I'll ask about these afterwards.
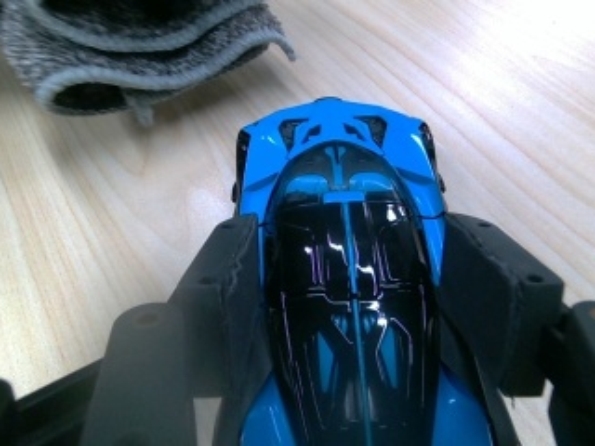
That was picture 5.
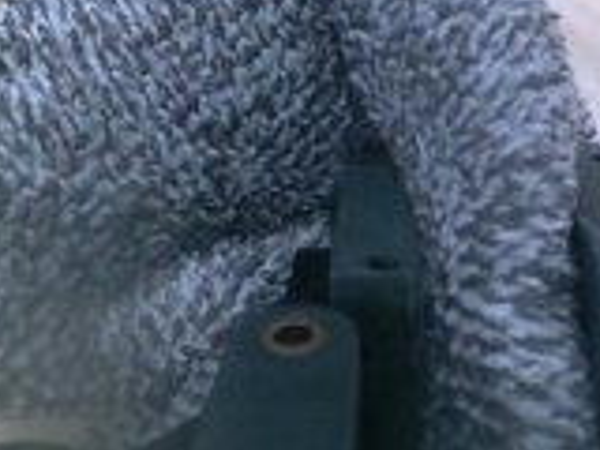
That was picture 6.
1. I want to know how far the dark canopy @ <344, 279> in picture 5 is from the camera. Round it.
Around 8 centimeters.
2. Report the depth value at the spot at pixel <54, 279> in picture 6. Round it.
Around 9 centimeters.
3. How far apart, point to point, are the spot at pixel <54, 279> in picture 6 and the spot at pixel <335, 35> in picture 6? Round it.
Around 4 centimeters.
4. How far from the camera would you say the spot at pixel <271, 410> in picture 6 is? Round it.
Around 6 centimeters.
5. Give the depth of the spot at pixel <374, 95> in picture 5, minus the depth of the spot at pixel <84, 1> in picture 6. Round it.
9 centimeters.
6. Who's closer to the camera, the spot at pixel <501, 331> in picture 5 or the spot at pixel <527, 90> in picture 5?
The spot at pixel <501, 331> in picture 5.
